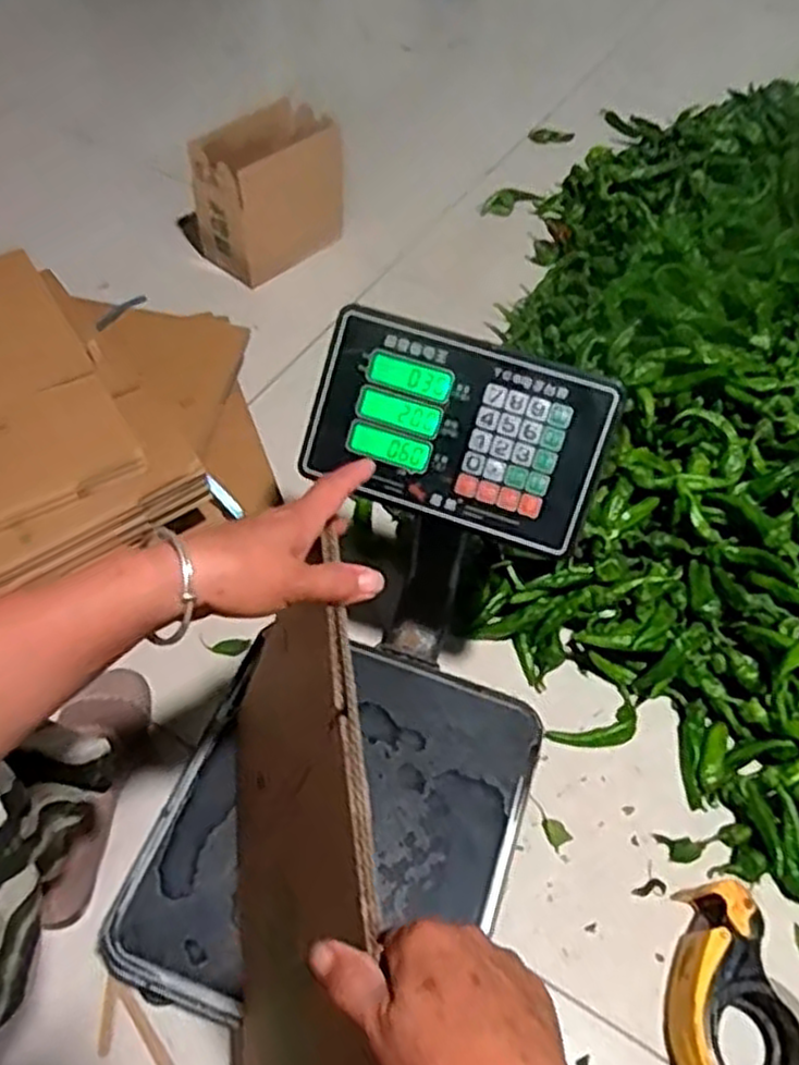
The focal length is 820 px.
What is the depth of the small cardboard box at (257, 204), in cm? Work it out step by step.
Opposite edges: (266, 106), (265, 283)
Actual size: about 28.1 cm
Size in pixels = sqrt((266 - 265)^2 + (283 - 106)^2) = 177 px
Distance = focal length * actual size / size in pixels = 820 * 28.1 / 177 = 130.2 cm
